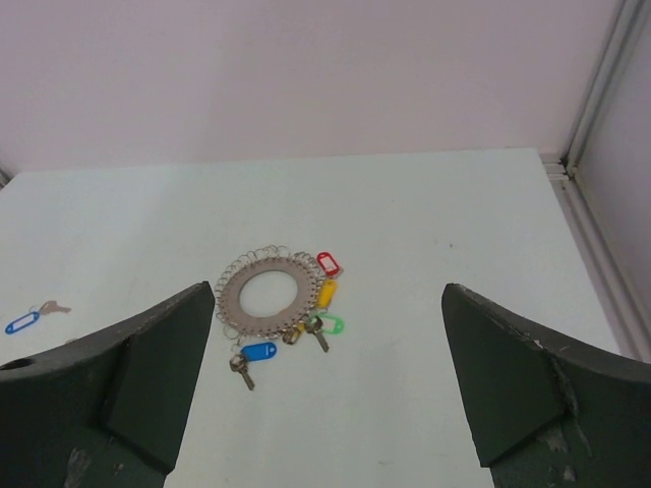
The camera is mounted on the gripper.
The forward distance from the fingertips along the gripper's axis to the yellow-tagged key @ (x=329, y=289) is 0.22m.
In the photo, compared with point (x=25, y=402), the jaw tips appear higher.
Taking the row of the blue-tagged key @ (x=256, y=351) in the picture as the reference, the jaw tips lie above it.
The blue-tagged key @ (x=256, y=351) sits 0.39m from the gripper's fingertips.
